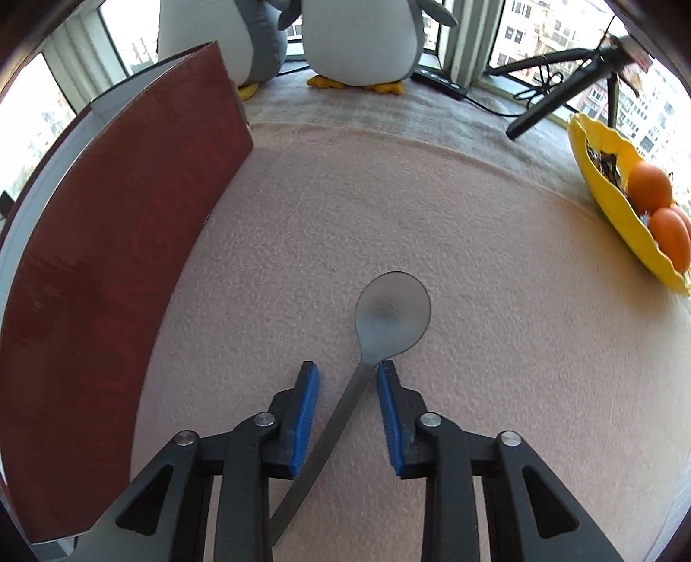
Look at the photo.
[INFO] proximity winner point <413, 242> vs the metal spoon at <391, 315>: metal spoon at <391, 315>
[INFO] point <454, 241> observed depth (centimetres): 15.1
[INFO] viewer distance to point <185, 394> (centimetres): 12.6
[INFO] depth to point <214, 308> (centimetres): 14.2
[INFO] farther target (point <273, 369>, point <428, 111>): point <428, 111>
[INFO] point <398, 323> camera depth (centimetres): 12.9
